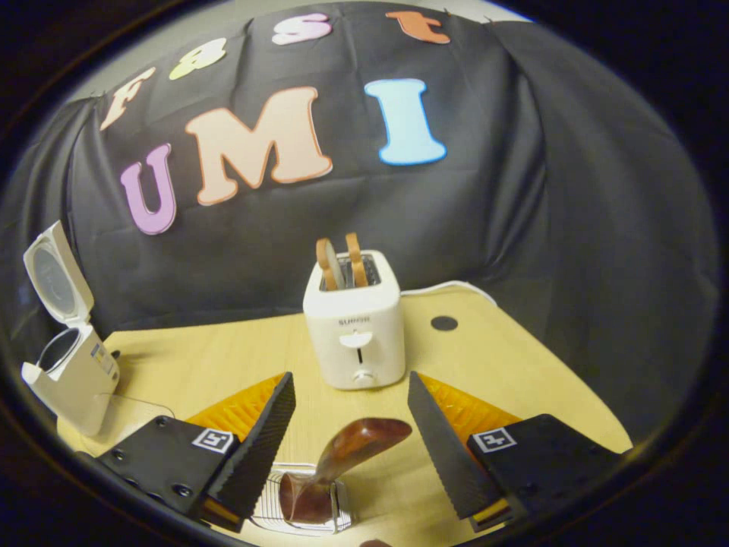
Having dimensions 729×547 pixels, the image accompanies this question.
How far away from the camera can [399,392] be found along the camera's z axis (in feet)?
1.114

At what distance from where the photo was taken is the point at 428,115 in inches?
20.77

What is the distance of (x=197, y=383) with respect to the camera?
1.202 ft

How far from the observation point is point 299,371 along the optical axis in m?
0.411

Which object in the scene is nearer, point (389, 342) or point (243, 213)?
point (389, 342)

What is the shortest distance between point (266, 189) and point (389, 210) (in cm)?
32.7

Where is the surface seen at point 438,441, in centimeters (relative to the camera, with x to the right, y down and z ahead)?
(3.4, 8.3, 8.1)

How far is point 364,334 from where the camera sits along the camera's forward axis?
29.9 cm

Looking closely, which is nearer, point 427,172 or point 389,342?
point 389,342

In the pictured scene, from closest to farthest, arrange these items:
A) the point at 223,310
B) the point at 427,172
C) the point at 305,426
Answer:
the point at 305,426 → the point at 427,172 → the point at 223,310

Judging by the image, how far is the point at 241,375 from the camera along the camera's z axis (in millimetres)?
396

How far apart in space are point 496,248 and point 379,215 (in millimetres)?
369

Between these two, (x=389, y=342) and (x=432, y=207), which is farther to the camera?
(x=432, y=207)

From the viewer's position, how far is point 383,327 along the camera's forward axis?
0.303 metres

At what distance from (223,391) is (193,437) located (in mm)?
404

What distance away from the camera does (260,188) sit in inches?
22.38

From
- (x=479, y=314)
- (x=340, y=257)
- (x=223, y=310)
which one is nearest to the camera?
(x=340, y=257)

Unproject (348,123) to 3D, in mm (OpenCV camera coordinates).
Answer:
(-39, -447, 530)

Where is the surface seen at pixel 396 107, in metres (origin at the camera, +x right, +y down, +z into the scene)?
(0.092, -0.513, 0.518)

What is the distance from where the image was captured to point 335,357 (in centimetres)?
32.0

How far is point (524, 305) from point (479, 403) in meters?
0.788

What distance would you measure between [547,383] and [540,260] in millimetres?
527

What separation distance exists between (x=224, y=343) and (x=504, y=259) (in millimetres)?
831
